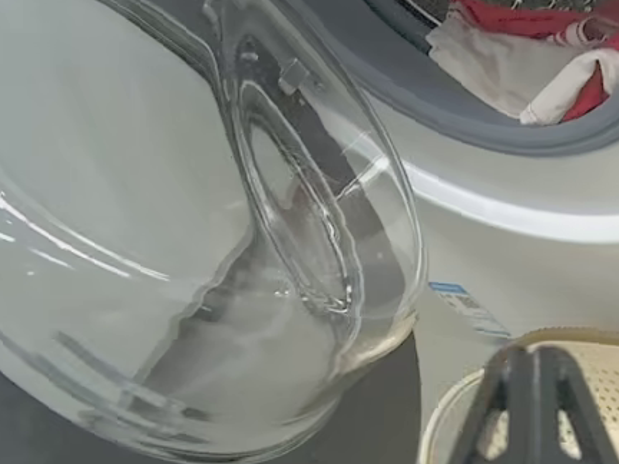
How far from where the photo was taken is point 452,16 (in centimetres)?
59.9

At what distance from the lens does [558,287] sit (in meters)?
0.597

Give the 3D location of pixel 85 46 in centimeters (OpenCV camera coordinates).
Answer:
(-8.9, -7.5, 34.4)

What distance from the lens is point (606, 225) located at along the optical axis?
513 millimetres

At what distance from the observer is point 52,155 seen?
1.045 ft

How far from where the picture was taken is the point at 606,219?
0.514m

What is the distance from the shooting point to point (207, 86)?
0.362 meters

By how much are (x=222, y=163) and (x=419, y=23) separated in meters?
0.313

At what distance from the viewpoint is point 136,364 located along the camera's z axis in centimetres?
30.7

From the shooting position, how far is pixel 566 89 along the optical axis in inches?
18.23

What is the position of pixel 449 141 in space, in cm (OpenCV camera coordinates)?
(11.2, -7.5, 58.6)

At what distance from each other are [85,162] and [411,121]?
32.9 centimetres

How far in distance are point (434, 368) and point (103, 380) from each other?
61.2cm

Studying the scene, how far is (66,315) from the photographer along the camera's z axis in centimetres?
29.8

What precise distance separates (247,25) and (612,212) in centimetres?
29.1

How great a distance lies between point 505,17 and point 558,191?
0.150 metres

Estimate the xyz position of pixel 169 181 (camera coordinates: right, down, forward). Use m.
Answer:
(-0.058, -0.020, 0.342)
